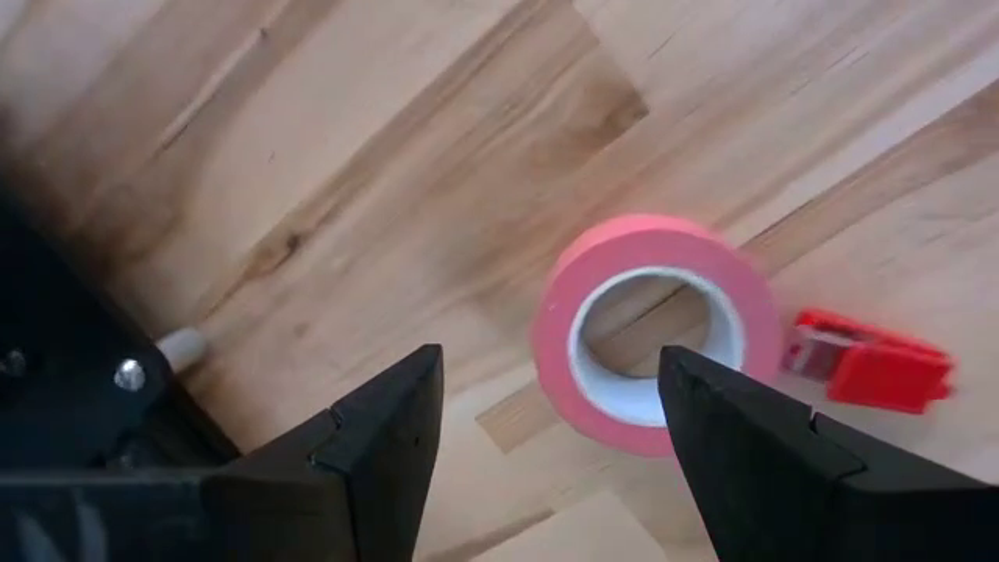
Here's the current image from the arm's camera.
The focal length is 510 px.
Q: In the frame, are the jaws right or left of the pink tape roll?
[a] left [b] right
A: [a] left
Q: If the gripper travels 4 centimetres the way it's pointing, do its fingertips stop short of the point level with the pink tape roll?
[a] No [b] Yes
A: [a] No
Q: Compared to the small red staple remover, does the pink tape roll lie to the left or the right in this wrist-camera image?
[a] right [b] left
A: [b] left
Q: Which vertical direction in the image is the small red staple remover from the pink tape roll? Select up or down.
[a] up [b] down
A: [b] down
